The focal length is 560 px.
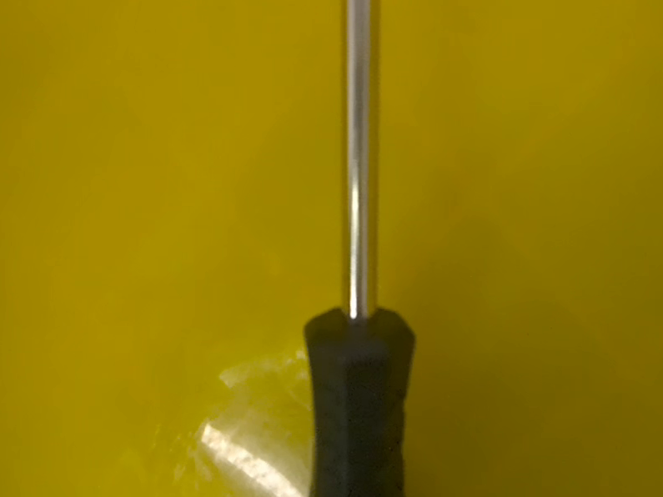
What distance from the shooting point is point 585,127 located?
8.5 centimetres

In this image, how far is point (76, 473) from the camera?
0.121m

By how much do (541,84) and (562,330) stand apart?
3.8 cm

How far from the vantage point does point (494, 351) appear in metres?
0.096

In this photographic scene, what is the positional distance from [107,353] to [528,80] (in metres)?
0.092

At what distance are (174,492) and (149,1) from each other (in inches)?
3.52

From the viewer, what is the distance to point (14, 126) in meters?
0.113

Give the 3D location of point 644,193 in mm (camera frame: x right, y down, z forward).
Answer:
(48, -8, 84)

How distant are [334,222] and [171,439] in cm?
5.4

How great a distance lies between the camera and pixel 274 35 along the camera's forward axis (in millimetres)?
98

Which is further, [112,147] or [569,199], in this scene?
[112,147]

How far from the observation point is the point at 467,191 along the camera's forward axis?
0.093 meters

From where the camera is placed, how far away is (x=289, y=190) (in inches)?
3.99

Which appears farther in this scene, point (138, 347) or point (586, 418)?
point (138, 347)

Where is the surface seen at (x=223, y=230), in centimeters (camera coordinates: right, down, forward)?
(-2.0, -0.3, 10.6)

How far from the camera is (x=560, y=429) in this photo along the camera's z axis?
0.094 meters

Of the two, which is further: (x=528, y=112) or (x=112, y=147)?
(x=112, y=147)

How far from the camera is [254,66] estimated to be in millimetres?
100

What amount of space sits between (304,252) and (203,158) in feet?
0.081

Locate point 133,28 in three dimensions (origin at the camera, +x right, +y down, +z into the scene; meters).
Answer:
(-0.036, -0.038, 0.105)

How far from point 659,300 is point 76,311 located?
0.349ft
